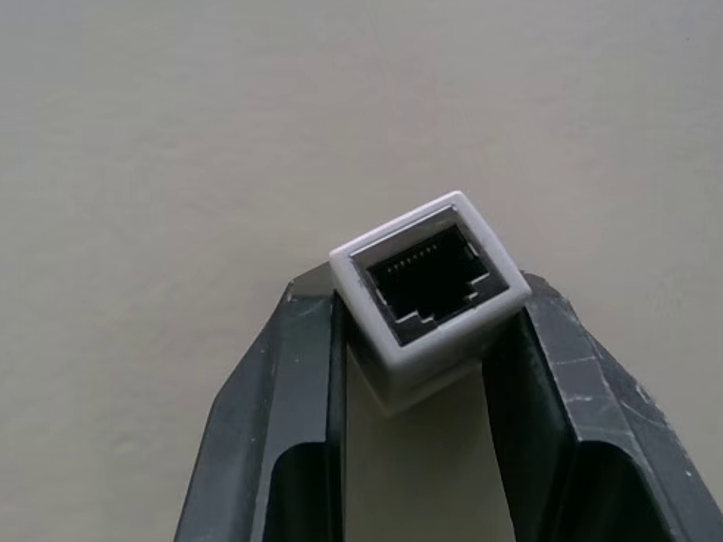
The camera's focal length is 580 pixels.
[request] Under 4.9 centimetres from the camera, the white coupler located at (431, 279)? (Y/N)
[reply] N.
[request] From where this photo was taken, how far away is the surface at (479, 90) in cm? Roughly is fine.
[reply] 13
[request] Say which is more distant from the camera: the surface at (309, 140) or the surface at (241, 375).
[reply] surface at (309, 140)
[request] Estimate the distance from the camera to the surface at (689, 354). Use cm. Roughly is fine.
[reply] 11
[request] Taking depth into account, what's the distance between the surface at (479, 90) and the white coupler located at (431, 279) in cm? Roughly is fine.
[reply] 6
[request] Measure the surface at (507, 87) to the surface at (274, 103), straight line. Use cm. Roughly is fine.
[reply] 5
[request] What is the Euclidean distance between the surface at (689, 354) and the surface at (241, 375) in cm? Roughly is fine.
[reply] 9
